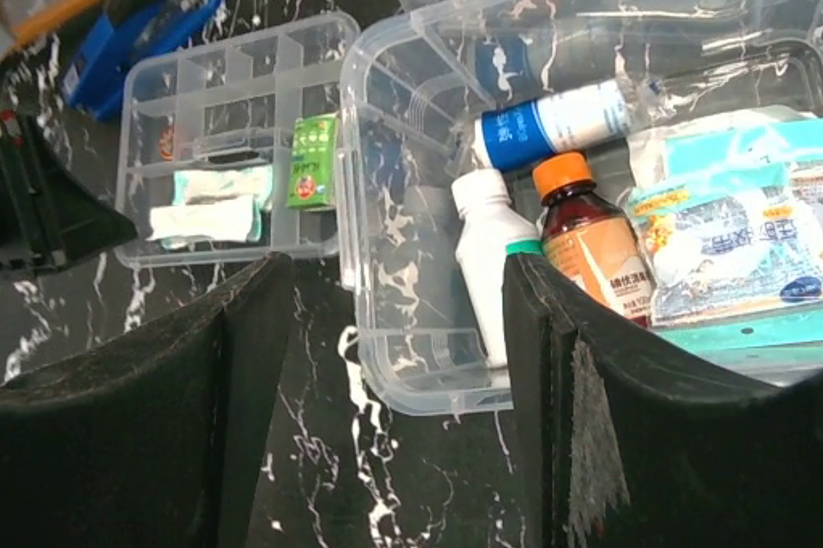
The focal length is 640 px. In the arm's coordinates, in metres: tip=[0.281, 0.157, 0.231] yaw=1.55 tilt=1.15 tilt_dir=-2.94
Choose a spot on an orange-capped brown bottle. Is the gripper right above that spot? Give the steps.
Orange-capped brown bottle: at (588, 242)
Going straight down, the gripper lands at: (587, 300)
Offset right in the picture: about 0.011 m
Offset up in the picture: about 0.025 m
Picture right, in the arm's axes = (cos(yaw), sin(yaw)) = (cos(1.55), sin(1.55)) = (0.021, 1.000)
Picture up, in the arm's axes = (-sin(yaw), cos(yaw)) = (-1.000, 0.021)
Move = offset right * picture right + offset up * picture up = 0.011 * (0.021, 1.000) + 0.025 * (-1.000, 0.021) = (-0.025, 0.012) m
Target = tip + move = (0.281, 0.157) + (-0.025, 0.012) = (0.256, 0.169) m
Length of the move = sqrt((-0.025)^2 + 0.012^2) = 0.028 m
Lined up (within 0.02 m)? 0.028 >= 0.02, so no
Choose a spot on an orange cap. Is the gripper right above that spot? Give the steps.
Orange cap: at (564, 170)
Going straight down, the gripper lands at: (587, 300)
Offset right in the picture: about -0.001 m
Offset up in the picture: about 0.064 m
Picture right, in the arm's axes = (cos(yaw), sin(yaw)) = (cos(1.55), sin(1.55)) = (0.021, 1.000)
Picture up, in the arm's axes = (-sin(yaw), cos(yaw)) = (-1.000, 0.021)
Move = offset right * picture right + offset up * picture up = -0.001 * (0.021, 1.000) + 0.064 * (-1.000, 0.021) = (-0.064, 0.000) m
Target = tip + move = (0.281, 0.157) + (-0.064, 0.000) = (0.217, 0.157) m
Length of the move = sqrt((-0.064)^2 + 0.000^2) = 0.064 m
Lined up (within 0.02 m)? 0.064 >= 0.02, so no
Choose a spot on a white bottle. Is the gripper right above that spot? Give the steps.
White bottle: at (496, 231)
Going straight down, the gripper lands at: (587, 300)
Offset right in the picture: about -0.036 m
Offset up in the picture: about 0.034 m
Picture right, in the arm's axes = (cos(yaw), sin(yaw)) = (cos(1.55), sin(1.55)) = (0.021, 1.000)
Picture up, in the arm's axes = (-sin(yaw), cos(yaw)) = (-1.000, 0.021)
Move = offset right * picture right + offset up * picture up = -0.036 * (0.021, 1.000) + 0.034 * (-1.000, 0.021) = (-0.035, -0.035) m
Target = tip + move = (0.281, 0.157) + (-0.035, -0.035) = (0.246, 0.122) m
Length of the move = sqrt((-0.035)^2 + (-0.035)^2) = 0.049 m
Lined up (within 0.02 m)? 0.049 >= 0.02, so no
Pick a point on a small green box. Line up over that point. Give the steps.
Small green box: at (313, 194)
Going straight down, the gripper lands at: (587, 300)
Offset right in the picture: about -0.160 m
Offset up in the picture: about 0.069 m
Picture right, in the arm's axes = (cos(yaw), sin(yaw)) = (cos(1.55), sin(1.55)) = (0.021, 1.000)
Picture up, in the arm's axes = (-sin(yaw), cos(yaw)) = (-1.000, 0.021)
Move = offset right * picture right + offset up * picture up = -0.160 * (0.021, 1.000) + 0.069 * (-1.000, 0.021) = (-0.072, -0.159) m
Target = tip + move = (0.281, 0.157) + (-0.072, -0.159) = (0.209, -0.002) m
Length of the move = sqrt((-0.072)^2 + (-0.159)^2) = 0.175 m
Lined up to begin with (within 0.02 m)? 0.175 >= 0.02, so no
